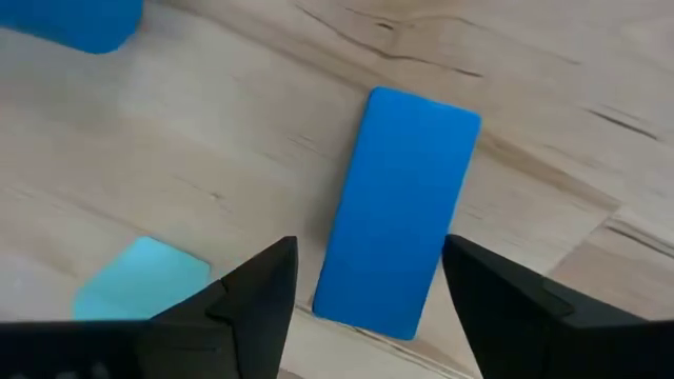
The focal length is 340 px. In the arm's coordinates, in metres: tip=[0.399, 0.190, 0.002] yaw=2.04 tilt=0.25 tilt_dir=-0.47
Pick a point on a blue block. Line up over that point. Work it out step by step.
Blue block: at (417, 137)
Spot straight below the gripper: (377, 248)
Offset right in the image ≈ 0.008 m
Offset up in the image ≈ 0.038 m
Image right, in the arm's axes = (cos(yaw), sin(yaw)) = (cos(2.04), sin(2.04)) = (-0.452, 0.892)
Image up, in the arm's axes = (-sin(yaw), cos(yaw)) = (-0.892, -0.452)
Move = offset right × image right + offset up × image up = 0.008 × (-0.452, 0.892) + 0.038 × (-0.892, -0.452) = (-0.038, -0.010) m
Goal = tip + move = (0.399, 0.190) + (-0.038, -0.010) = (0.361, 0.180) m
Length of the move = √((-0.038)² + (-0.010)²) = 0.039 m
Already lined up (within 0.02 m)? 0.039 ≥ 0.02, so no
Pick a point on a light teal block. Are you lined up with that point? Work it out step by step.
Light teal block: at (155, 275)
Spot straight below the gripper: (377, 248)
Offset right in the image ≈ -0.076 m
Offset up in the image ≈ -0.015 m
Image right, in the arm's axes = (cos(yaw), sin(yaw)) = (cos(2.04), sin(2.04)) = (-0.452, 0.892)
Image up, in the arm's axes = (-sin(yaw), cos(yaw)) = (-0.892, -0.452)
Move = offset right × image right + offset up × image up = -0.076 × (-0.452, 0.892) + (-0.015) × (-0.892, -0.452) = (0.048, -0.061) m
Goal = tip + move = (0.399, 0.190) + (0.048, -0.061) = (0.447, 0.129) m
Length of the move = √(0.048² + (-0.061)²) = 0.078 m
Lined up (within 0.02 m)? 0.078 ≥ 0.02, so no
